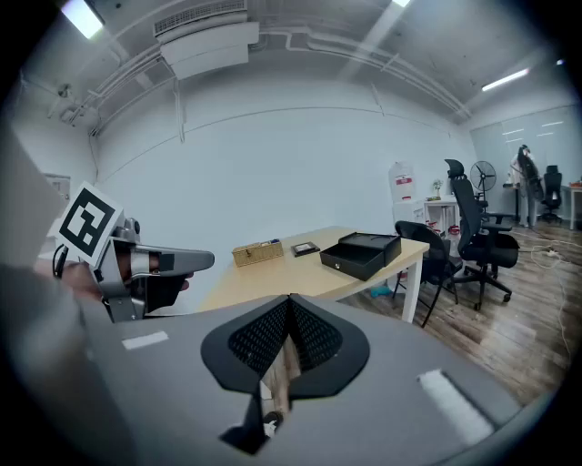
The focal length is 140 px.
Operator: So how far away from us is the spot at pixel 397,126 in this picture? Answer in feet.
Robot: 4.7
Operator: Estimate the camera's range to the spot at pixel 221,201. Answer in feet.
Robot: 4.0
Operator: Give the pixel coordinates of a black box. Not visible? Then just say "missing".
Robot: 364,250
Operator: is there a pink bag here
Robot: No
